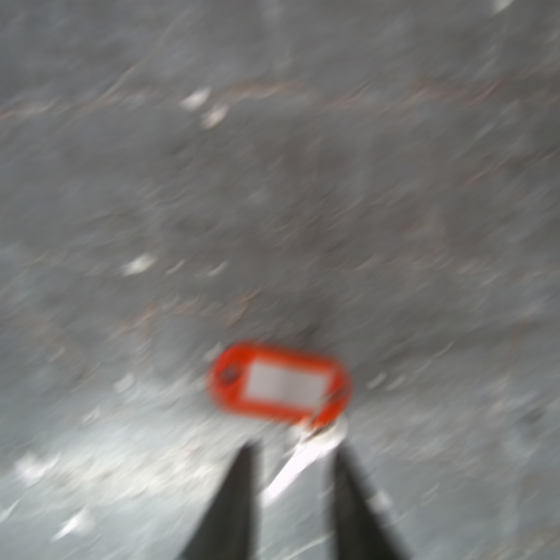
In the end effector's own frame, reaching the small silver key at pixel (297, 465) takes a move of 0.3 centimeters to the right, 2.5 centimeters down and 1.5 centimeters forward.
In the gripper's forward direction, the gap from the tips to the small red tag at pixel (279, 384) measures 2.5 centimeters.
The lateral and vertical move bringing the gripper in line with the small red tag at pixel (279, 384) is 0.4 centimeters to the left and 0.4 centimeters up.
